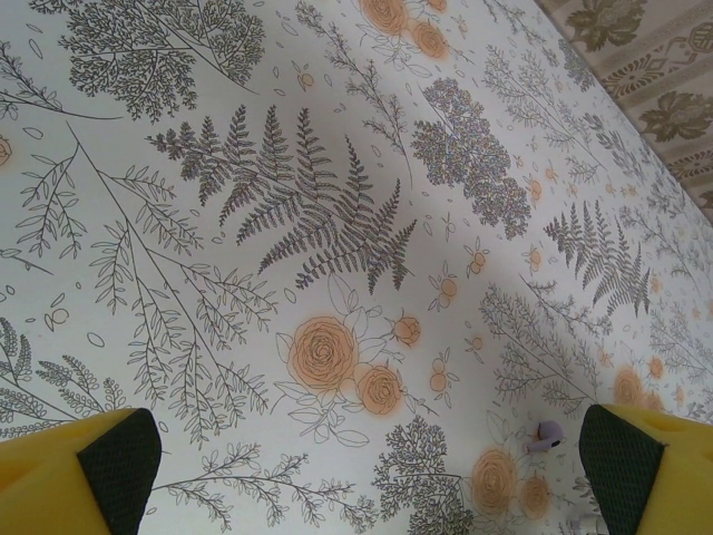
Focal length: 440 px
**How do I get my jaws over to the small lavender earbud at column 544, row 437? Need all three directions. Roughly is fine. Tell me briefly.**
About 127mm to the right, 167mm down and 152mm forward.

